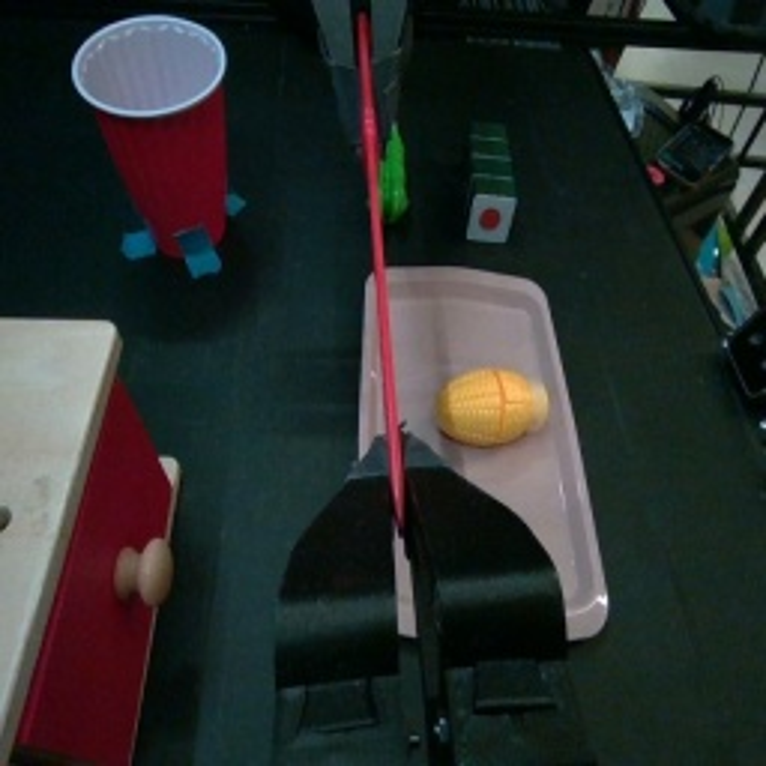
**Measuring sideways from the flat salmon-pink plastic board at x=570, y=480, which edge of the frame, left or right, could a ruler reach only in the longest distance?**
left

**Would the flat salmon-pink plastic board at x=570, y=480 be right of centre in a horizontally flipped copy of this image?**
no

